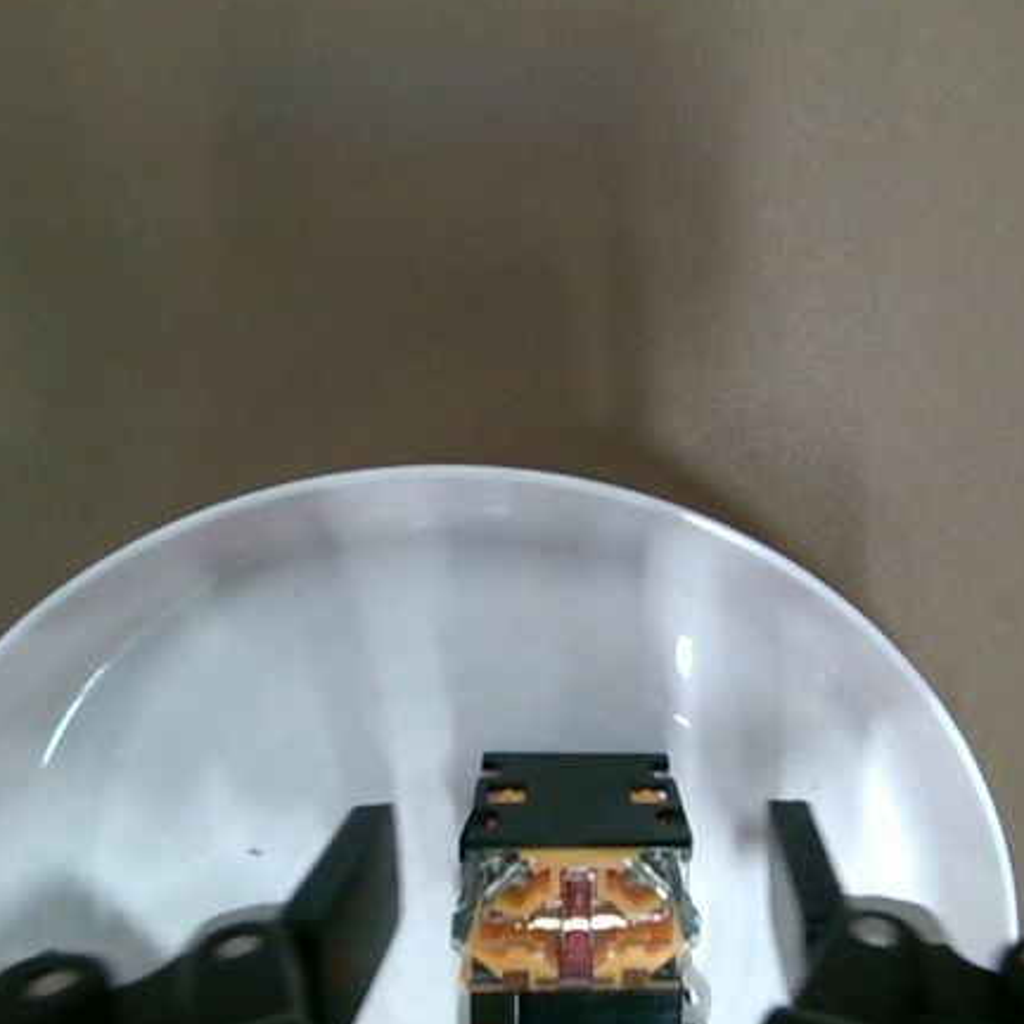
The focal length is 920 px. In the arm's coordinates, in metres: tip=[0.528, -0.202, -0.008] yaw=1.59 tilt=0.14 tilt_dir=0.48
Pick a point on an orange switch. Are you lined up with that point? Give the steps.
Orange switch: at (577, 885)
Spot straight below the gripper: (580, 840)
Error right in the image: about -0.001 m
Error up in the image: about 0.011 m (measured parallel to the ground, though from here the point appears below the landing spot)
Image right, in the arm's axes = (cos(yaw), sin(yaw)) = (cos(1.59), sin(1.59)) = (-0.019, 1.000)
Image up, in the arm's axes = (-sin(yaw), cos(yaw)) = (-1.000, -0.019)
Move = error right * image right + error up * image up = -0.001 * (-0.019, 1.000) + 0.011 * (-1.000, -0.019) = (-0.011, -0.001) m
New position = tip + move = (0.528, -0.202) + (-0.011, -0.001) = (0.517, -0.203) m
Distance to move = sqrt((-0.011)^2 + (-0.001)^2) = 0.011 m
Lined up (within 0.02 m)? 0.011 < 0.02, so yes
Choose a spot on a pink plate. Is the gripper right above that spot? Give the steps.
Pink plate: at (160, 648)
Spot straight below the gripper: (580, 840)
Error right in the image: about -0.065 m
Error up in the image: about 0.041 m
Image right, in the arm's axes = (cos(yaw), sin(yaw)) = (cos(1.59), sin(1.59)) = (-0.019, 1.000)
Image up, in the arm's axes = (-sin(yaw), cos(yaw)) = (-1.000, -0.019)
Move = error right * image right + error up * image up = -0.065 * (-0.019, 1.000) + 0.041 * (-1.000, -0.019) = (-0.040, -0.066) m
New position = tip + move = (0.528, -0.202) + (-0.040, -0.066) = (0.488, -0.268) m
Distance to move = sqrt((-0.040)^2 + (-0.066)^2) = 0.077 m
Lined up (within 0.02 m)? 0.077 >= 0.02, so no
